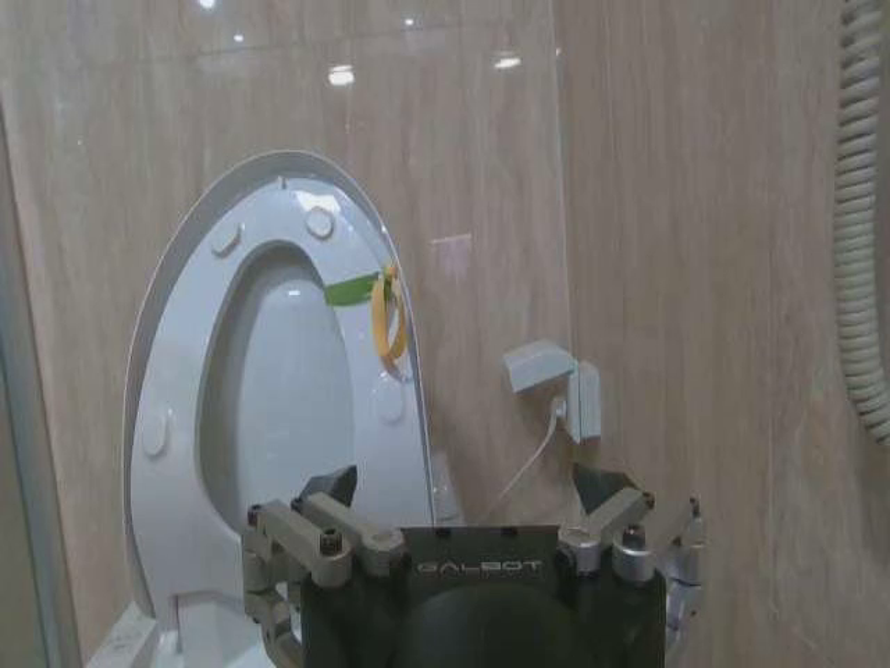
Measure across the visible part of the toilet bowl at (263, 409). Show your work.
True span: about 37.9 cm
Edges: (124, 421), (422, 396)
Span in pixels = sqrt((422 - 124)^2 + (421 - 396)^2) = 299 px
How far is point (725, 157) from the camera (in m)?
0.43
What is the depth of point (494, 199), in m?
0.91
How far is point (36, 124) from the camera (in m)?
0.88
